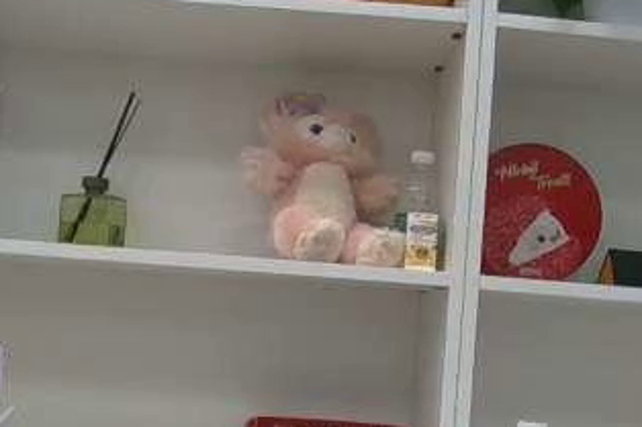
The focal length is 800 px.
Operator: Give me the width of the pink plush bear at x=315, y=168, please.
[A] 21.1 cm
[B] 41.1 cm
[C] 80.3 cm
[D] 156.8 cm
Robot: A
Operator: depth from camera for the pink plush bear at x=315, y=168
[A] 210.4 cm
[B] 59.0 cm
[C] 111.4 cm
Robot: C
